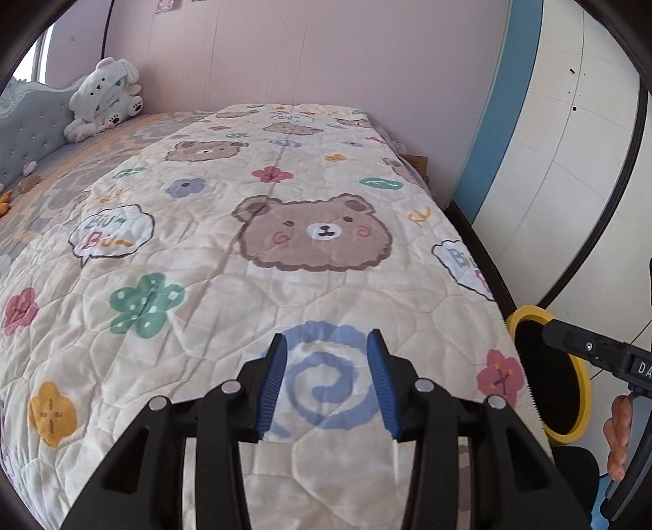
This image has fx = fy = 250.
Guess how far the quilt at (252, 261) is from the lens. about 28.0 centimeters
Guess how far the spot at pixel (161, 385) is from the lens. about 15.5 centimeters
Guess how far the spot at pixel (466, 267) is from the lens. about 34.9 centimeters
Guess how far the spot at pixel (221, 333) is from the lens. about 20.8 centimeters
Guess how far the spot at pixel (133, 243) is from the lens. about 26.9 centimeters
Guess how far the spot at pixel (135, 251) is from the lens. about 26.2 centimeters
